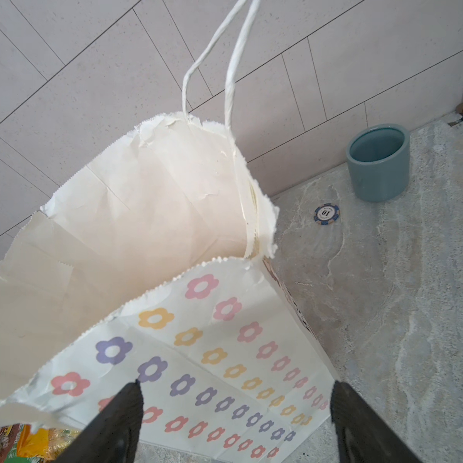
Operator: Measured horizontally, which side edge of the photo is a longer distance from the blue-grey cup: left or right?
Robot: Left
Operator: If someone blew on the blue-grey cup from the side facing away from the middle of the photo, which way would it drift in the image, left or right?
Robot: Left
